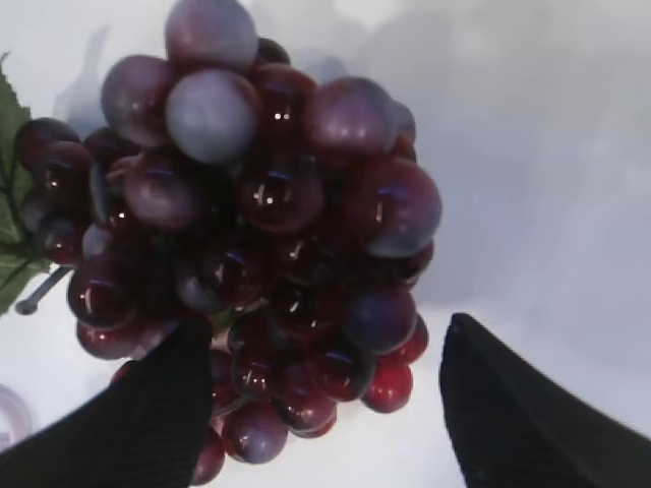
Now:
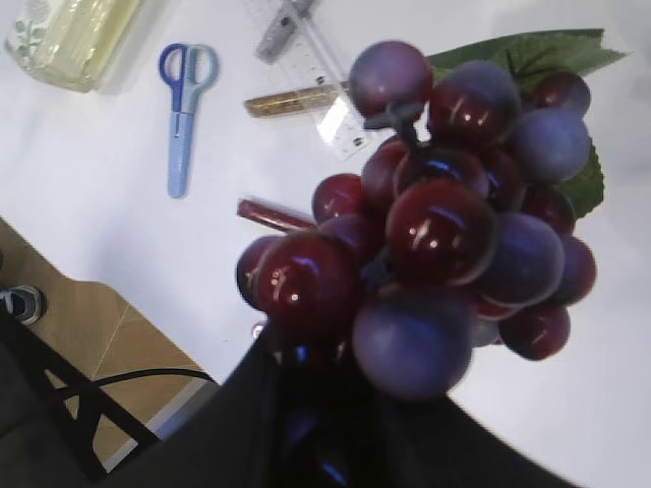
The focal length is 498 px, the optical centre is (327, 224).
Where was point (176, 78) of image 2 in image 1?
out of view
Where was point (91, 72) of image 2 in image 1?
out of view
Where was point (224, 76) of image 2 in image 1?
out of view
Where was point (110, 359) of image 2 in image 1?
out of view
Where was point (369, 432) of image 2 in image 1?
on the gripper
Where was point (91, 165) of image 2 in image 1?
out of view
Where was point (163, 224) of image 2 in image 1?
out of view
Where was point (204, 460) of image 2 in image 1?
on the gripper
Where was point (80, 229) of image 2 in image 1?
out of view
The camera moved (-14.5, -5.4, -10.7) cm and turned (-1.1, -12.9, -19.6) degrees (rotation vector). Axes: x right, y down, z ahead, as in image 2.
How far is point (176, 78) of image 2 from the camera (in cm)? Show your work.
Match in image 1: out of view, so can't triangulate
Depth ≈ 40.9 cm
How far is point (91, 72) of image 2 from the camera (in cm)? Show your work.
Match in image 1: out of view, so can't triangulate
Depth ≈ 43.2 cm
